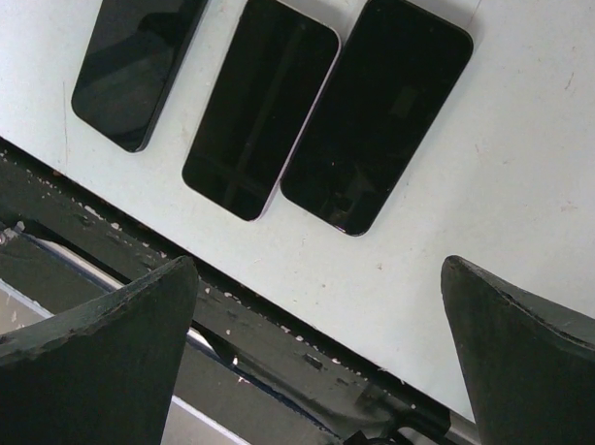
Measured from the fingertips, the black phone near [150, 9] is 9.6 inches away.
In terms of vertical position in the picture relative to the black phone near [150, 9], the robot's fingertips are further down.
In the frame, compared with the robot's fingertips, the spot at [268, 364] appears lower.
